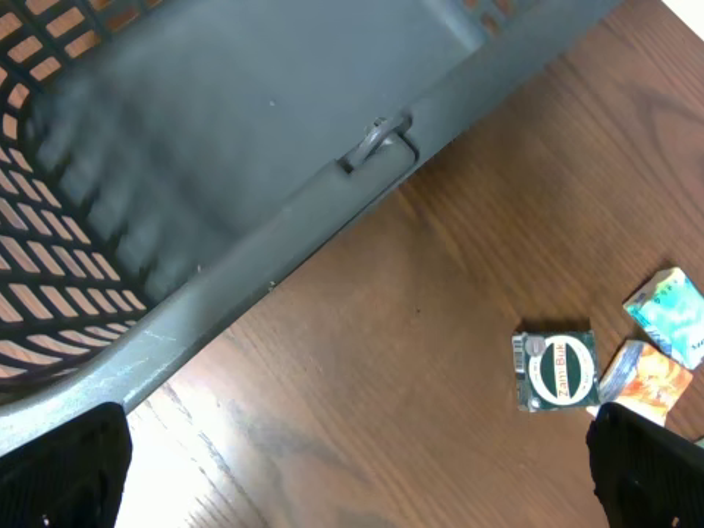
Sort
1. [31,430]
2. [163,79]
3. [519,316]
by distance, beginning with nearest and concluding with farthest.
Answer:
1. [31,430]
2. [163,79]
3. [519,316]

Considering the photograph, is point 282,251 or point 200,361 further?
point 200,361

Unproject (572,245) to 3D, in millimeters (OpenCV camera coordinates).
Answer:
(200, -17, 430)

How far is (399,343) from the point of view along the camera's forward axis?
1.307 ft

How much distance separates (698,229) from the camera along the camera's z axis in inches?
17.65

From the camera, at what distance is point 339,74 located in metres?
0.393

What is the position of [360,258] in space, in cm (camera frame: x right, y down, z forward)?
(0.7, -0.4, 40.4)

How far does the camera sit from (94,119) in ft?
1.201

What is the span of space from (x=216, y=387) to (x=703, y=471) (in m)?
0.354

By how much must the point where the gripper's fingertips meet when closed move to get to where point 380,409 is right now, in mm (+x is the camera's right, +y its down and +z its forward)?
(24, 86, 294)

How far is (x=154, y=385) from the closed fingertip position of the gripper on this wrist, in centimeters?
5.4

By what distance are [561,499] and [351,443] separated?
186mm

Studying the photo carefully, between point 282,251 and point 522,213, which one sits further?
point 522,213

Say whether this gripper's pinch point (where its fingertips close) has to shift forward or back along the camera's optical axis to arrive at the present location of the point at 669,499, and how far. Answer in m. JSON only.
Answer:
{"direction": "back", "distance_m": 0.027}

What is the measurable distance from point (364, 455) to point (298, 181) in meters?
0.226

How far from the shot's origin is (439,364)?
40.0cm

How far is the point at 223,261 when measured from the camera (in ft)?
0.405

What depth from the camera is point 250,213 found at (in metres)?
0.367

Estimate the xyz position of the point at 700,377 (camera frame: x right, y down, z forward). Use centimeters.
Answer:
(31.9, 10.4, 42.9)

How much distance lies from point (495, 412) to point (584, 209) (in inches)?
7.98

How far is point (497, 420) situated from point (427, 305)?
0.113 metres

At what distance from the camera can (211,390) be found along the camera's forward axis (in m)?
0.375

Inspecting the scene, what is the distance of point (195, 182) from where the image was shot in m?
0.367

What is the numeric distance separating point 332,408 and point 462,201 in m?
0.210

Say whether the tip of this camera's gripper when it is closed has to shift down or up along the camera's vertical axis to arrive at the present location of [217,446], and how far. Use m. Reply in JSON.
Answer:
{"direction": "down", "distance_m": 0.108}

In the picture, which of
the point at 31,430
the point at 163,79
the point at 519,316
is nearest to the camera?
the point at 31,430
